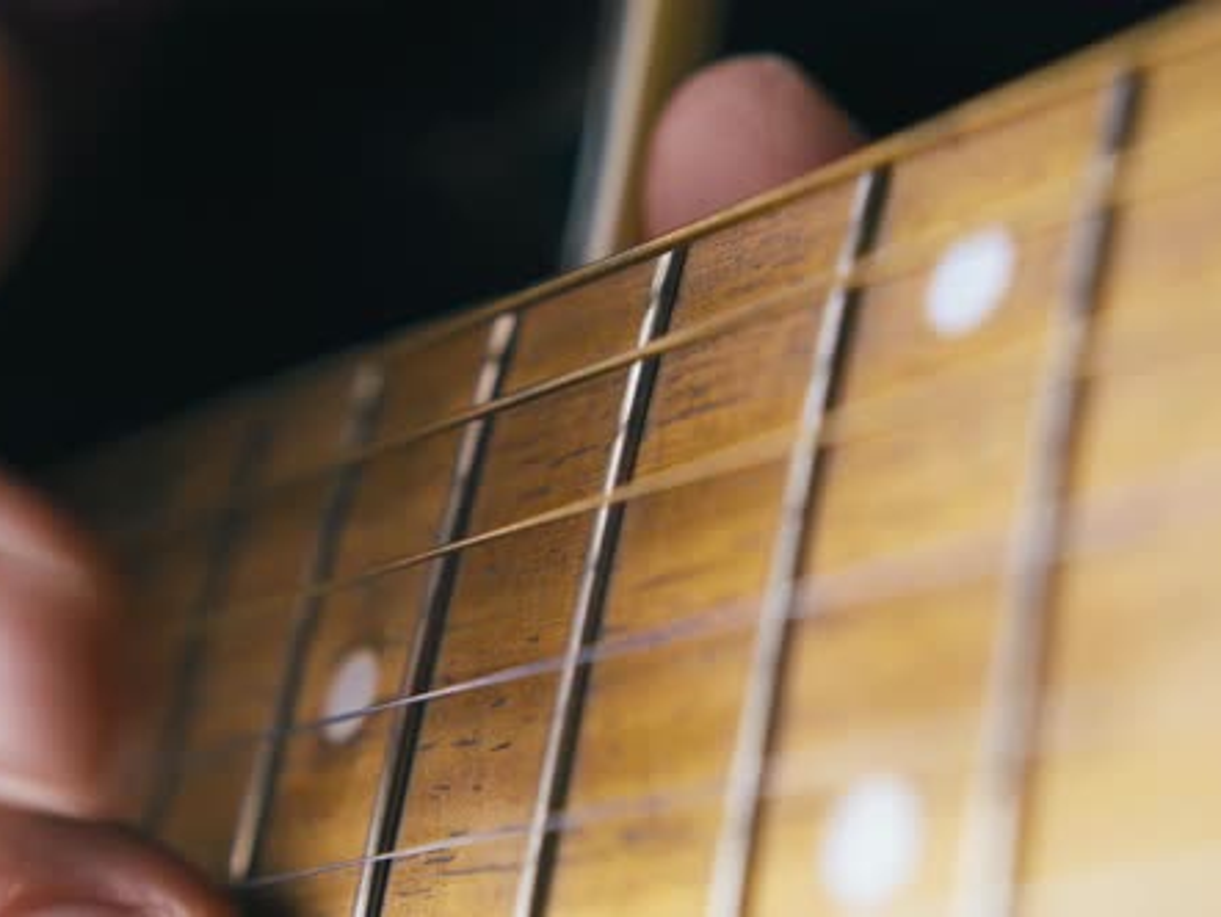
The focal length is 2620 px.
Q1. depth of the fret marker dot @ column 970, row 280
A1. 15.9 cm

Q2. Estimate the physical length of the metal fret @ column 302, row 631 from the picture.
A2. 4.3 cm

Q3. Tell me the distance between the camera and the metal fret @ column 302, row 631.
A3. 21.3 cm

